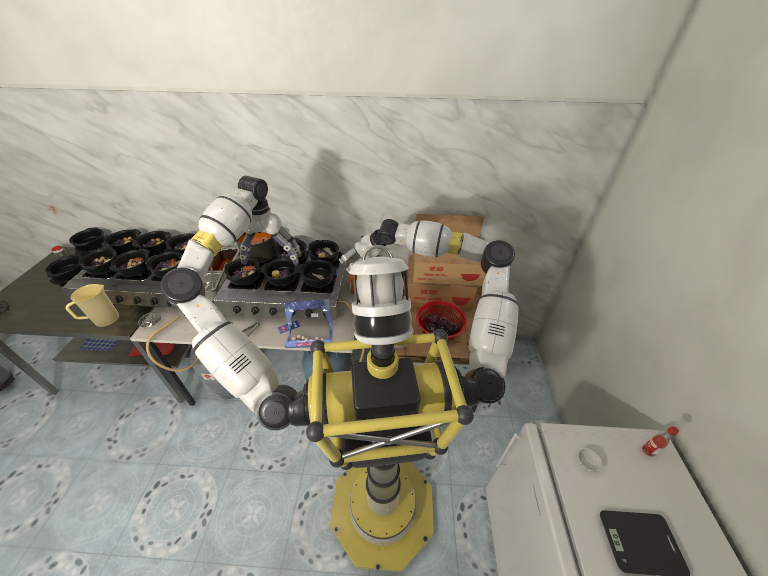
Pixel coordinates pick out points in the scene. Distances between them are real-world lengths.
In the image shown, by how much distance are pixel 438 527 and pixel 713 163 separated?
83.06 inches

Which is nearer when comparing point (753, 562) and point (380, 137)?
point (753, 562)

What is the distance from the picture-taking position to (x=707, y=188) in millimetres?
1310

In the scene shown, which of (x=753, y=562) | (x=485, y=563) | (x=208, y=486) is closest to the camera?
(x=753, y=562)

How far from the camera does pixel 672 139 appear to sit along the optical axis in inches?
58.76

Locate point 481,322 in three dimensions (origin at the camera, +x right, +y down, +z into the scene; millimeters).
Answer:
(354, 125, 1235)

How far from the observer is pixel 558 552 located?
3.658ft

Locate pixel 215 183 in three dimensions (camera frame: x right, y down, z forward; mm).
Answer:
(-1030, -639, 2076)

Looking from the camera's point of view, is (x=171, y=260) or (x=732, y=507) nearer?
(x=732, y=507)

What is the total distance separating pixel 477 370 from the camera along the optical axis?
117.7cm

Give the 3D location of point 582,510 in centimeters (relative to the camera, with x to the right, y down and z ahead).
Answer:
(70.0, 78.5, 119.8)

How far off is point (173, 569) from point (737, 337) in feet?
8.76

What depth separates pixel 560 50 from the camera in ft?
5.06

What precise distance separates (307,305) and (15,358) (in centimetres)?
199.3

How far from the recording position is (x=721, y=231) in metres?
1.25

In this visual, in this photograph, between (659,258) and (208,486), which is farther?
(208,486)

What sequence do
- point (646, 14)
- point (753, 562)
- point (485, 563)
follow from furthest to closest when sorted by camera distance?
1. point (485, 563)
2. point (646, 14)
3. point (753, 562)

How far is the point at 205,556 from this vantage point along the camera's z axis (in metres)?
1.77

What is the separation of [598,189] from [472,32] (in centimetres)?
110.7

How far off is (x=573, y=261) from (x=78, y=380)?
3670mm

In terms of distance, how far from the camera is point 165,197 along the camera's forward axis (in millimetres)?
2162

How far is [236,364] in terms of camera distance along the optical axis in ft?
3.49

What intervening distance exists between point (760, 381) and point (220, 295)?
2308 mm
